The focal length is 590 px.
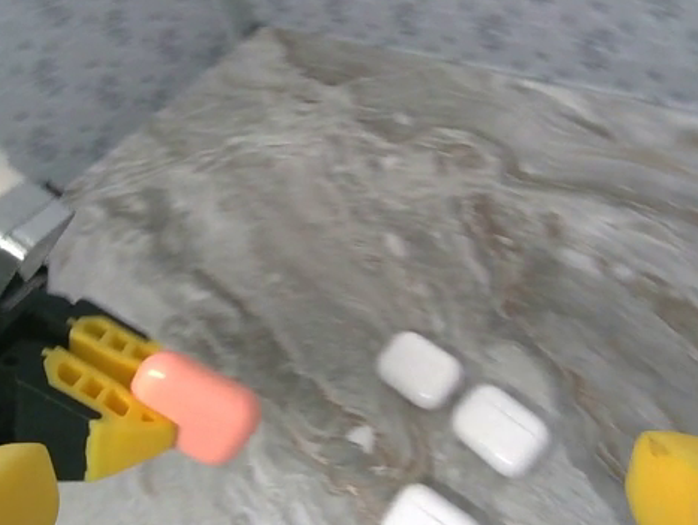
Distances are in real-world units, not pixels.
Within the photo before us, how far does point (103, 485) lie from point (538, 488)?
32.0 cm

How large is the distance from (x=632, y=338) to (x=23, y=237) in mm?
387

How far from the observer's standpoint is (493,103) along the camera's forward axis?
61.6 centimetres

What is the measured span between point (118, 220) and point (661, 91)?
0.58m

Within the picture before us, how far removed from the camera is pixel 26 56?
0.69 meters

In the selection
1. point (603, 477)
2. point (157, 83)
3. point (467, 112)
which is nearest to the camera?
point (603, 477)

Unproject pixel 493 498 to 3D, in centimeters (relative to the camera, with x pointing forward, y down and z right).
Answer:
(37.6, 15.0, 9.2)

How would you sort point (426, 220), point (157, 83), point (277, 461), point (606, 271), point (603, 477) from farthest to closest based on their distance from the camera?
point (157, 83)
point (426, 220)
point (606, 271)
point (277, 461)
point (603, 477)

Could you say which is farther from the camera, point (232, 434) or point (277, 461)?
point (277, 461)

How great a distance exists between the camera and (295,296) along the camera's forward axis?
1.705ft

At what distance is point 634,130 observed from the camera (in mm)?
542

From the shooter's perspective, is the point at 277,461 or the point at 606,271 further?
the point at 606,271

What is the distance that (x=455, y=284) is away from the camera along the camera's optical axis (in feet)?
1.59

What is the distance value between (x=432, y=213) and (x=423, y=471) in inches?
9.33

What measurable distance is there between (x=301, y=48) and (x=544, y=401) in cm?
58.4

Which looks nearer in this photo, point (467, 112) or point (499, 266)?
point (499, 266)

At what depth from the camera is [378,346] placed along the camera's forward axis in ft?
1.53

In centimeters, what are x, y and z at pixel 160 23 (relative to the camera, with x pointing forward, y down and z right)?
(81.3, -34.1, -26.9)

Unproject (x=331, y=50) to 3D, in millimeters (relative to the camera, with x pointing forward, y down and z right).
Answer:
(770, -284, -24)

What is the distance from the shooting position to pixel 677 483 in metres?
0.08

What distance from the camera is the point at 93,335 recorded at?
274mm

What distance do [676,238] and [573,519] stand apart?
0.23m

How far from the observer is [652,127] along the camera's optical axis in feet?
1.76
